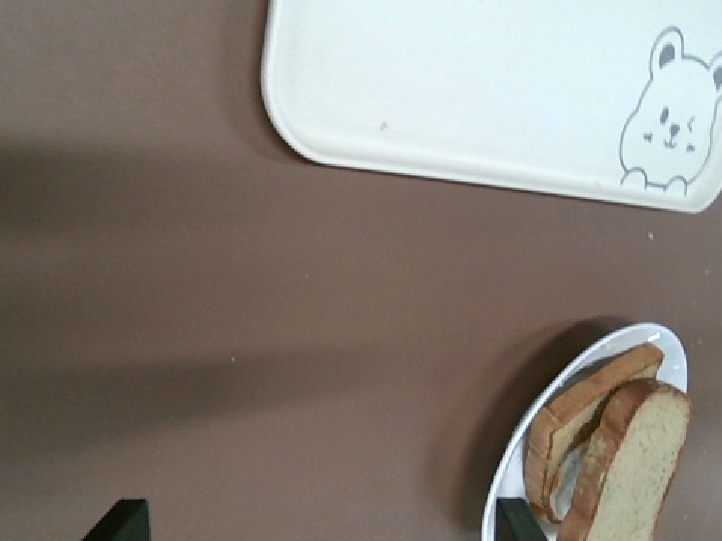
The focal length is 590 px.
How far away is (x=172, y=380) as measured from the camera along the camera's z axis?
0.26m

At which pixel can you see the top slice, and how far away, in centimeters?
[627,472], 39.4 centimeters

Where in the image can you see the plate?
(668, 368)

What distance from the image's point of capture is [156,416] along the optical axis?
257 millimetres

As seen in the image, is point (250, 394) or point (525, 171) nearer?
point (250, 394)

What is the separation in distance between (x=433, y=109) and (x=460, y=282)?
102mm

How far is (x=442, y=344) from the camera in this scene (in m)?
0.34

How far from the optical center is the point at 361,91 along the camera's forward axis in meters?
0.26

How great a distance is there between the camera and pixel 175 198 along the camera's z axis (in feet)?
0.77

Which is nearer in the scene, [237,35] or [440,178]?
[237,35]

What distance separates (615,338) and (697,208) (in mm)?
130

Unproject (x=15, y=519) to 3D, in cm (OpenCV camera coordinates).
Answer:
(-14.3, 10.3, 23.7)

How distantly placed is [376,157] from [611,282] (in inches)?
9.27

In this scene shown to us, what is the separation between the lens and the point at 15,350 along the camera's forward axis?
217mm

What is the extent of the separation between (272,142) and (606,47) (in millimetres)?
211

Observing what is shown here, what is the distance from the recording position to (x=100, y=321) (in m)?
0.23

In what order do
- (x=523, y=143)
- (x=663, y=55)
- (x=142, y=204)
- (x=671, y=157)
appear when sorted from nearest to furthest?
1. (x=142, y=204)
2. (x=523, y=143)
3. (x=663, y=55)
4. (x=671, y=157)

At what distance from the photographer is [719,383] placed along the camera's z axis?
1.944 ft

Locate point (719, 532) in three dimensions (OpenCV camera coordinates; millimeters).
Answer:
(482, 352, 766)
